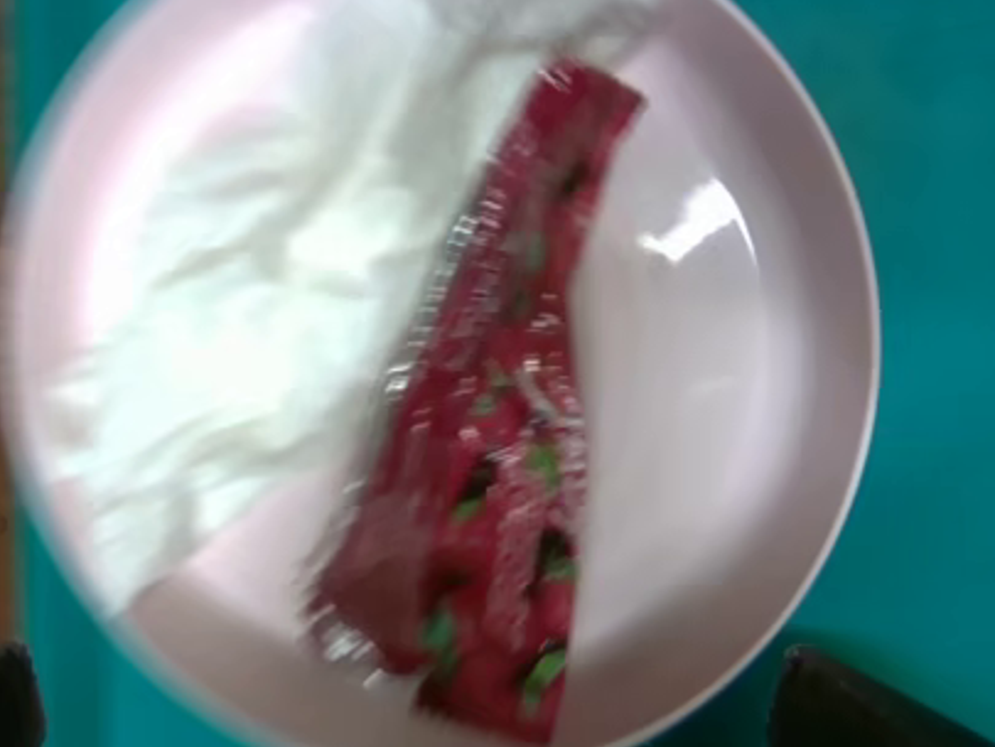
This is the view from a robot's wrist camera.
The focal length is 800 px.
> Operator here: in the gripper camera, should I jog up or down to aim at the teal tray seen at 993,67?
up
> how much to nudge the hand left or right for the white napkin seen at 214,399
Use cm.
4.8 centimeters left
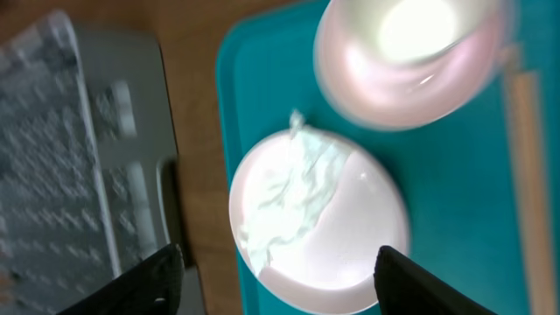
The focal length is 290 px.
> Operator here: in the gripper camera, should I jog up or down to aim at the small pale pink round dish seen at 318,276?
down
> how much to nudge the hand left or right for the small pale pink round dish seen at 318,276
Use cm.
4.3 centimeters right
